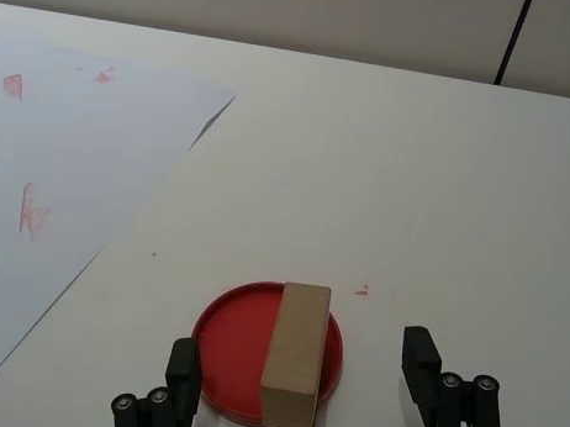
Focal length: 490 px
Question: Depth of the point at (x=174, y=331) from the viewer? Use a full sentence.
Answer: The z-distance from the camera to the point at (x=174, y=331) is 215 mm.

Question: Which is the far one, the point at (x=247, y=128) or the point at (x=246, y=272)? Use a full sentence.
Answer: From the camera's viewpoint, the farther of the point at (x=247, y=128) and the point at (x=246, y=272) is the point at (x=247, y=128).

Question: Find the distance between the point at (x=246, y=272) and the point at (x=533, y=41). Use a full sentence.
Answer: Going straight from the point at (x=246, y=272) to the point at (x=533, y=41) covers 254 mm.

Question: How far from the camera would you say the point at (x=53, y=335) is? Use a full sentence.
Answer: In this image, the depth of the point at (x=53, y=335) is roughly 212 mm.

